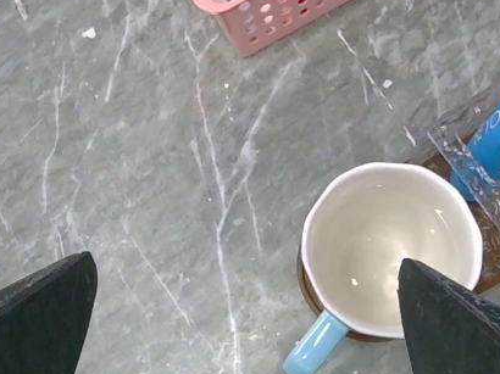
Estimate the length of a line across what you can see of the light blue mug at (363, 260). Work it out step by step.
Actual size ≈ 7.8 cm
Endpoints: (329, 184), (399, 337)
Size in the image = √((399 - 329)² + (337 - 184)²) = 168 px
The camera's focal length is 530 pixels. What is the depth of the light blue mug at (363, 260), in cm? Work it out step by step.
Depth = focal length · actual size / size in the image = 530 · 7.8 / 168 = 24.6 cm
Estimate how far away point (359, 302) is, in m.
0.252
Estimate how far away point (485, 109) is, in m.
0.285
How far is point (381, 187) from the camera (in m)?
0.260
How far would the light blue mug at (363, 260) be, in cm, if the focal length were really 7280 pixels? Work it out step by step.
Depth = focal length · actual size / size in the image = 7280 · 7.8 / 168 = 338.0 cm
